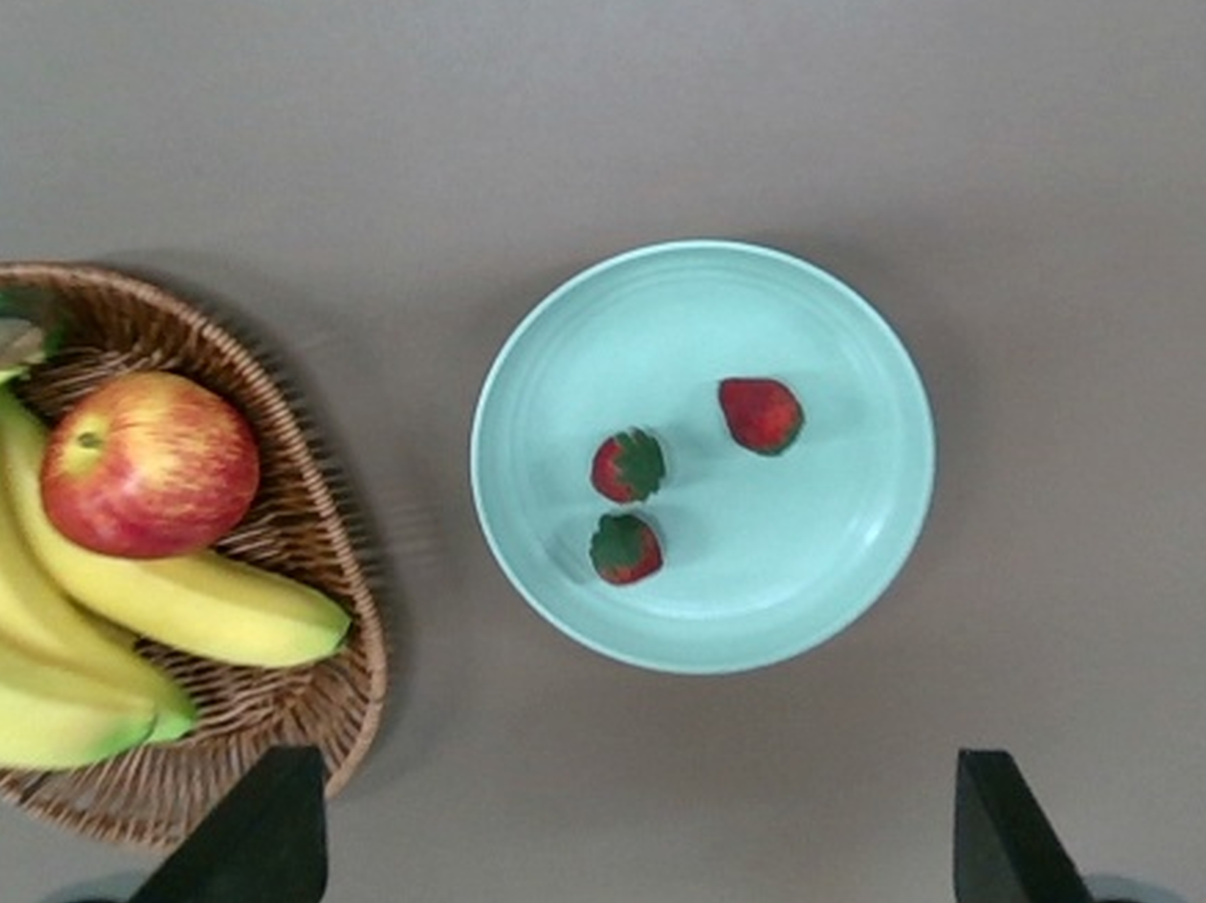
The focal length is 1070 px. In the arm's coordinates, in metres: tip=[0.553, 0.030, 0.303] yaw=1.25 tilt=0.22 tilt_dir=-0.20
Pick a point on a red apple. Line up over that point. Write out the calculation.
Red apple: pixel (150, 463)
Where the gripper would land: (664, 302)
Offset right in the image ≈ -0.195 m
Offset up in the image ≈ -0.039 m
Image right, in the arm's axes = (cos(yaw), sin(yaw)) = (cos(1.25), sin(1.25)) = (0.315, 0.949)
Image up, in the arm's axes = (-sin(yaw), cos(yaw)) = (-0.949, 0.315)
Move = offset right × image right + offset up × image up = -0.195 × (0.315, 0.949) + (-0.039) × (-0.949, 0.315) = (-0.024, -0.197) m
New position = tip + move = (0.553, 0.030) + (-0.024, -0.197) = (0.529, -0.167) m
Distance to move = √((-0.024)² + (-0.197)²) = 0.198 m
Lined up already (within 0.02 m)? 0.198 ≥ 0.02, so no
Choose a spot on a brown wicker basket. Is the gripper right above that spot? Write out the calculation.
Brown wicker basket: pixel (238, 359)
Where the gripper would land: (664, 302)
Offset right in the image ≈ -0.170 m
Offset up in the image ≈ -0.010 m
Image right, in the arm's axes = (cos(yaw), sin(yaw)) = (cos(1.25), sin(1.25)) = (0.315, 0.949)
Image up, in the arm's axes = (-sin(yaw), cos(yaw)) = (-0.949, 0.315)
Move = offset right × image right + offset up × image up = -0.170 × (0.315, 0.949) + (-0.010) × (-0.949, 0.315) = (-0.044, -0.164) m
New position = tip + move = (0.553, 0.030) + (-0.044, -0.164) = (0.509, -0.134) m
Distance to move = √((-0.044)² + (-0.164)²) = 0.170 m
Lined up (within 0.02 m)? 0.170 ≥ 0.02, so no
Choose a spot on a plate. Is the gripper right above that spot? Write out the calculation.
Plate: pixel (648, 340)
Where the gripper would land: (664, 302)
Offset right in the image ≈ -0.007 m
Offset up in the image ≈ -0.016 m
Image right, in the arm's axes = (cos(yaw), sin(yaw)) = (cos(1.25), sin(1.25)) = (0.315, 0.949)
Image up, in the arm's axes = (-sin(yaw), cos(yaw)) = (-0.949, 0.315)
Move = offset right × image right + offset up × image up = -0.007 × (0.315, 0.949) + (-0.016) × (-0.949, 0.315) = (0.013, -0.012) m
New position = tip + move = (0.553, 0.030) + (0.013, -0.012) = (0.566, 0.018) m
Distance to move = √(0.013² + (-0.012)²) = 0.018 m
Lined up (within 0.02 m)? 0.018 < 0.02, so yes
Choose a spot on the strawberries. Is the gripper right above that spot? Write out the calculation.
Strawberries: pixel (626, 549)
Where the gripper would land: (664, 302)
Offset right in the image ≈ -0.020 m
Offset up in the image ≈ -0.102 m
Image right, in the arm's axes = (cos(yaw), sin(yaw)) = (cos(1.25), sin(1.25)) = (0.315, 0.949)
Image up, in the arm's axes = (-sin(yaw), cos(yaw)) = (-0.949, 0.315)
Move = offset right × image right + offset up × image up = -0.020 × (0.315, 0.949) + (-0.102) × (-0.949, 0.315) = (0.090, -0.051) m
New position = tip + move = (0.553, 0.030) + (0.090, -0.051) = (0.643, -0.021) m
Distance to move = √(0.090² + (-0.051)²) = 0.103 m
Lined up (within 0.02 m)? 0.103 ≥ 0.02, so no
